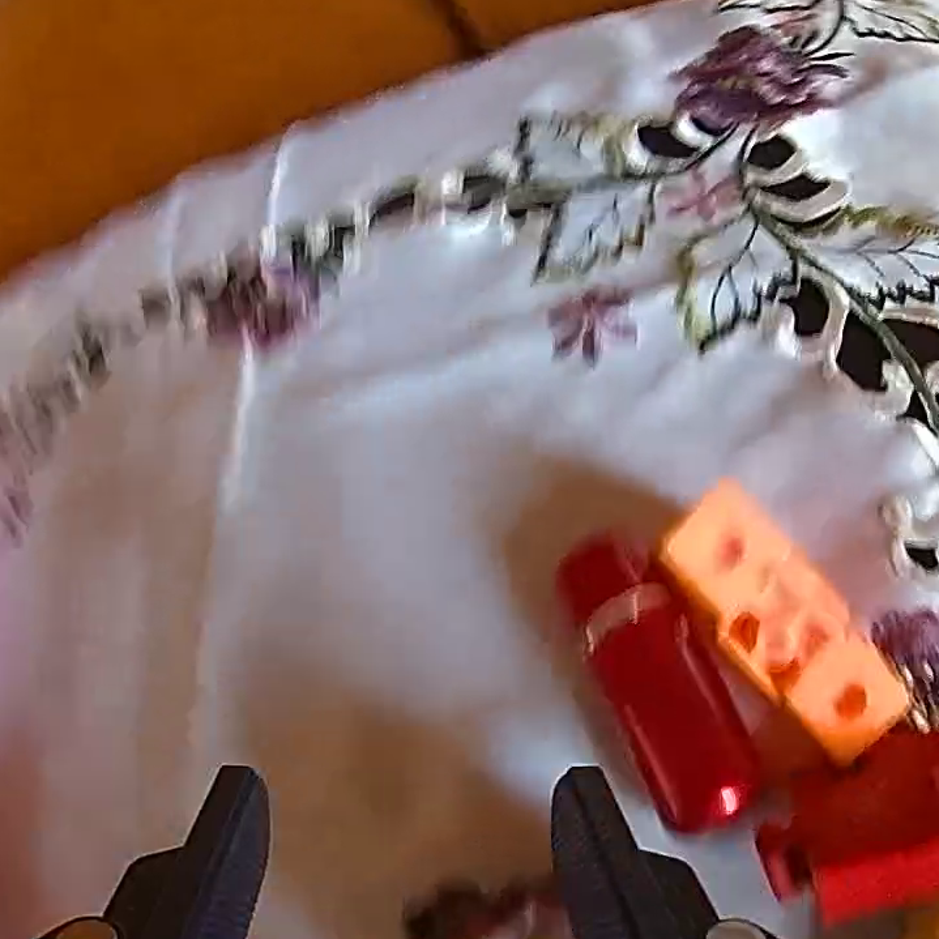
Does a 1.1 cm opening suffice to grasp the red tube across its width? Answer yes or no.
no

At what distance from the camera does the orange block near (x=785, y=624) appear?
Roughly 14.7 cm from the viewpoint.

